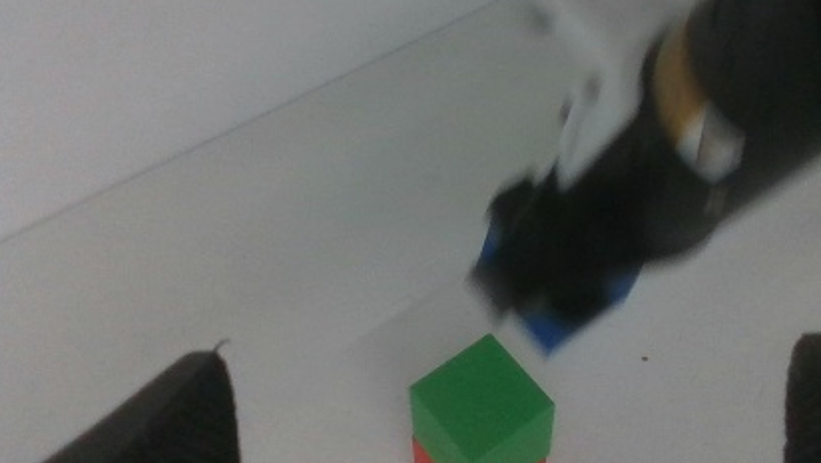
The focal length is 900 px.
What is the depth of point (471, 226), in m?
0.643
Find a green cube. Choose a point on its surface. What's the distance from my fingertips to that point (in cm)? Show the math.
Where the fingertips would meet: at (511, 413), depth ≈ 11.9 cm
Green cube: at (479, 404), depth ≈ 43.0 cm
Ahead = object depth − fingertip depth = 43.0 − 11.9 = 31.1 cm
Right of the fingertips ≈ -0.5 cm
Down from the fingertips ≈ 7.6 cm
Distance = √(ahead² + right² + down²) = √(31.1² + (-0.5)² + 7.6²) = 32.0 cm
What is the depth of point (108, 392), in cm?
55.8
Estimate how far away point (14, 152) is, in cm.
60.6
